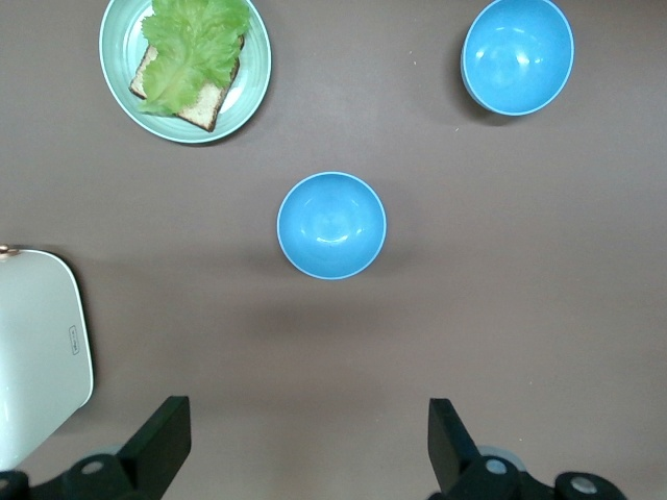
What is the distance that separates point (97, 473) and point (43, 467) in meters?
0.678

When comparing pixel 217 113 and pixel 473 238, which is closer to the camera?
pixel 217 113

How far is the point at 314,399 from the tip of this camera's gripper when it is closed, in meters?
0.463

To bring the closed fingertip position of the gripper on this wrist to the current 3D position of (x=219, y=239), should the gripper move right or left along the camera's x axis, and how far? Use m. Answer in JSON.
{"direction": "left", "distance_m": 0.148}

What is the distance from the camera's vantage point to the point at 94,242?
53.7 centimetres

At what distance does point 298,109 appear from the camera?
520mm

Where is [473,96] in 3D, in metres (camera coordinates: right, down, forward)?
(0.167, -0.193, 0.491)

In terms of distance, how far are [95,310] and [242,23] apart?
1.393ft

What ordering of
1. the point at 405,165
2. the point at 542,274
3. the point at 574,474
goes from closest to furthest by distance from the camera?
the point at 574,474, the point at 405,165, the point at 542,274

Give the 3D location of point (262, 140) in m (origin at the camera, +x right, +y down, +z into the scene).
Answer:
(-0.097, -0.149, 0.525)

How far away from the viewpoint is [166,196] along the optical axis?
1.742 ft

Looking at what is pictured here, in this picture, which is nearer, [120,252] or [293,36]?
[293,36]

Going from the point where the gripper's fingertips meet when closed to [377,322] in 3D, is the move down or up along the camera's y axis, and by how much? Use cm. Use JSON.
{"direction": "down", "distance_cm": 3.5}

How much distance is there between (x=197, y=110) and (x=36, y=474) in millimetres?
586

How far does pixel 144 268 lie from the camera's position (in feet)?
1.798

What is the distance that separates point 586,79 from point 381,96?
0.275m

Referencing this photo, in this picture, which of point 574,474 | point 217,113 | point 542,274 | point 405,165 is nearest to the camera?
point 574,474

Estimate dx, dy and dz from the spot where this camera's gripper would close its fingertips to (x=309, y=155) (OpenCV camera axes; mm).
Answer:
(-26, -192, 368)

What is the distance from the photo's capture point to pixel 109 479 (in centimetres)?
9.8

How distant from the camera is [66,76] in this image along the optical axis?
19.52 inches

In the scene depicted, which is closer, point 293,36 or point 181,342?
point 293,36

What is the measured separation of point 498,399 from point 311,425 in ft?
0.952

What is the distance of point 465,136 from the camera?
53.8 cm

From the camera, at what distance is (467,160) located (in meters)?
0.545

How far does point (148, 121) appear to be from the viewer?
0.495 meters

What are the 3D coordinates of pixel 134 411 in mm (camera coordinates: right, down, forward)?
(-297, 232, 589)

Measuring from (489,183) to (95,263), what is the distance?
547 mm
